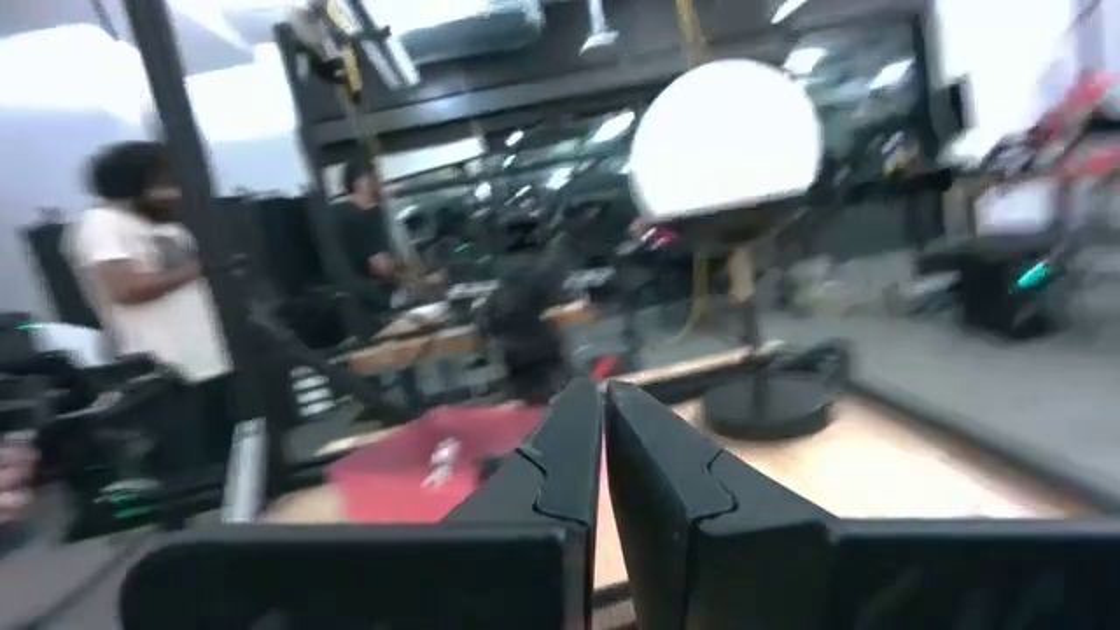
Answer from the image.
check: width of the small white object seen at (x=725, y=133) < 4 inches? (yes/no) no
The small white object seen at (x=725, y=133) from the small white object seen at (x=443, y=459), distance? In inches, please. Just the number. 19.9
